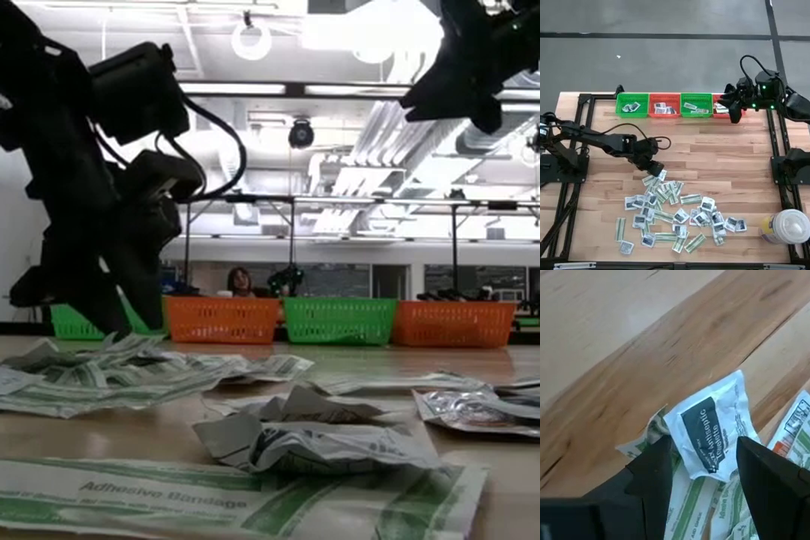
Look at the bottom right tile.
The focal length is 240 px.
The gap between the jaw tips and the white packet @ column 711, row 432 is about 1.5cm.
